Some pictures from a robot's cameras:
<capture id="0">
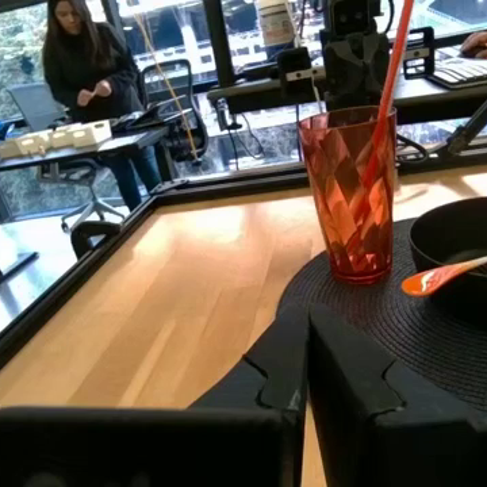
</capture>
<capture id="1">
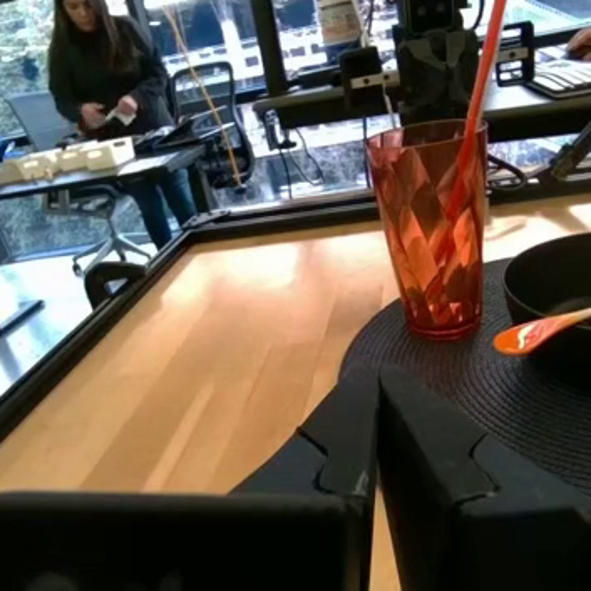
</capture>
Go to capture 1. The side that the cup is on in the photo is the right.
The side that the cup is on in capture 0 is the right.
